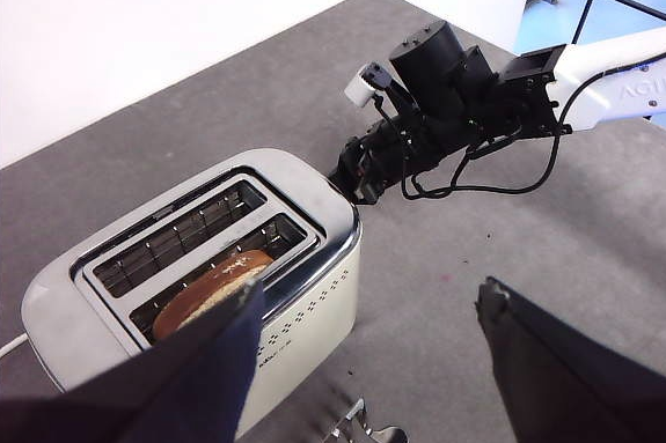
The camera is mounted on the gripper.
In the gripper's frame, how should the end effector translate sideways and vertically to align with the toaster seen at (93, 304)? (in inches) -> 8.0 inches left, then 5.5 inches down.
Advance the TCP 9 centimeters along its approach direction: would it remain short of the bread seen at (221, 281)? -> Yes.
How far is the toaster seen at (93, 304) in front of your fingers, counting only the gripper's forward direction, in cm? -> About 21.4 centimeters.
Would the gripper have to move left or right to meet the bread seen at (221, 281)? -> Left.
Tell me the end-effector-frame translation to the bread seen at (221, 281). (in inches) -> 4.5 inches left, then 5.1 inches down, then 9.1 inches forward.
